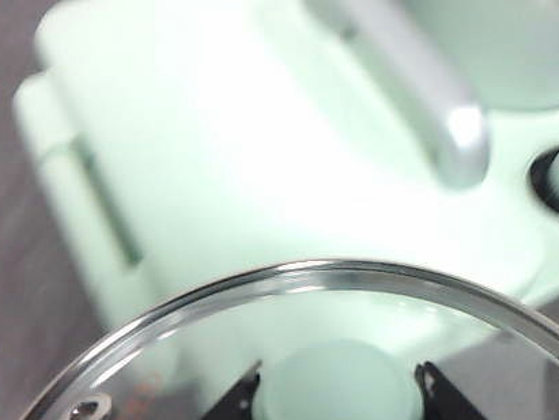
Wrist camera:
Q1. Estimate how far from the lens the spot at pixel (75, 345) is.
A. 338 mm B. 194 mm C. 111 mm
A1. A

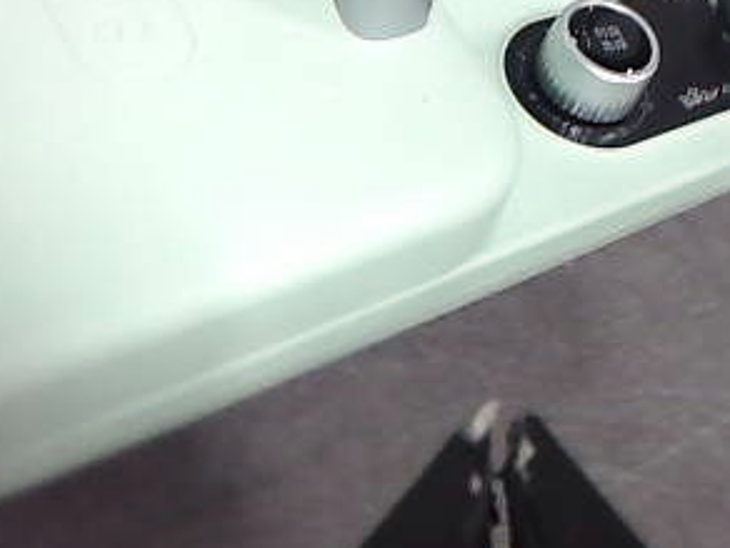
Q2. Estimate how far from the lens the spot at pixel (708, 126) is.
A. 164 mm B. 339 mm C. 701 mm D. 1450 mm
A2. B

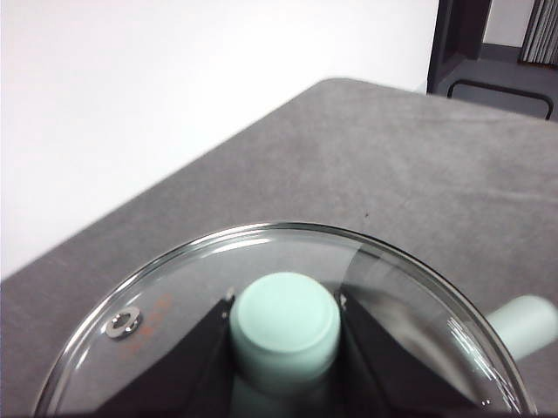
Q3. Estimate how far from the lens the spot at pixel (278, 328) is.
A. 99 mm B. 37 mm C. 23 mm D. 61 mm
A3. A

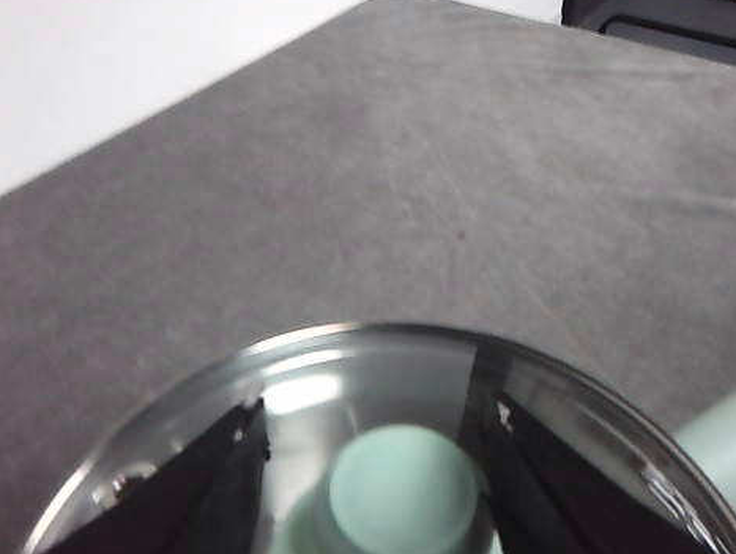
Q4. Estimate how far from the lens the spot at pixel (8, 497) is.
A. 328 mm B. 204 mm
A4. A

